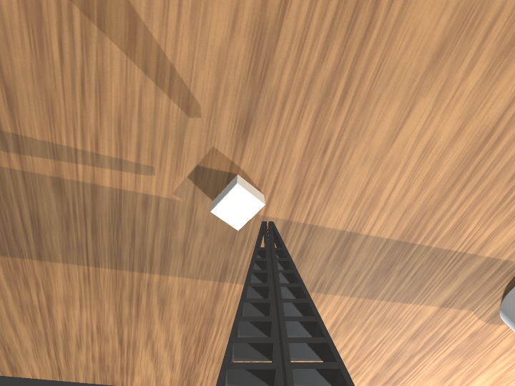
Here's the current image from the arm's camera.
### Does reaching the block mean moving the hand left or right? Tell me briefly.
Left, I think.

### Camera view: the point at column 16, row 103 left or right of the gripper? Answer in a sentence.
I'm going with left.

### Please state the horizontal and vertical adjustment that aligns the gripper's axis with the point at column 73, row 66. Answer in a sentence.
The offset is 10.0 cm to the left and 7.7 cm up.

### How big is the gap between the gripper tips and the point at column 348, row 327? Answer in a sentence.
I'd put it at 17.3 cm.

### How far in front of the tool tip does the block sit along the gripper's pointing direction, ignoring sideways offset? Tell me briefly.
Roughly 2.3 cm ahead of the tips.

